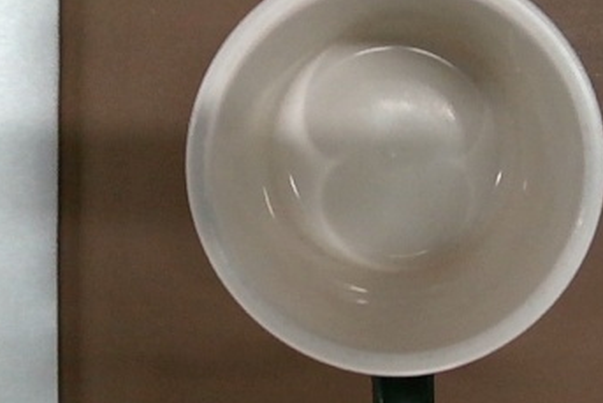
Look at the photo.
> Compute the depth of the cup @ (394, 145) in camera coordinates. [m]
Around 0.233 m
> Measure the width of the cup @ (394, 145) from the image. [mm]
Around 95 mm
